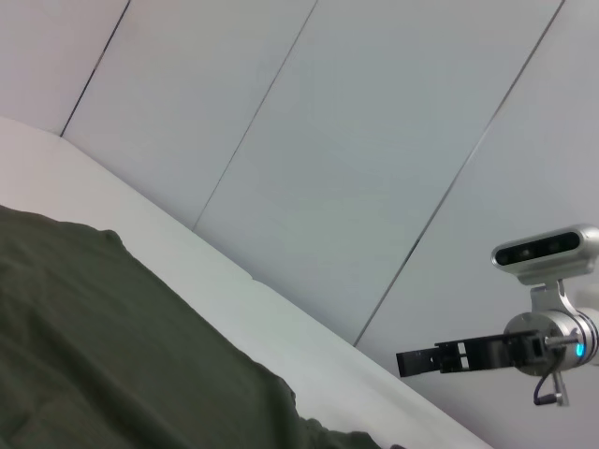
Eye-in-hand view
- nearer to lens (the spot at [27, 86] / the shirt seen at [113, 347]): the shirt seen at [113, 347]
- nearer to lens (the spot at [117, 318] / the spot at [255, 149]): the spot at [117, 318]
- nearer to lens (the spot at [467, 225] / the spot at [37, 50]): the spot at [467, 225]
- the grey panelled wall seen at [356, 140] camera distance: 990 mm
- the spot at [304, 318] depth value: 932 mm
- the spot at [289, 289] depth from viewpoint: 1013 mm
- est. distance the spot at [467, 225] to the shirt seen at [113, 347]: 607 mm
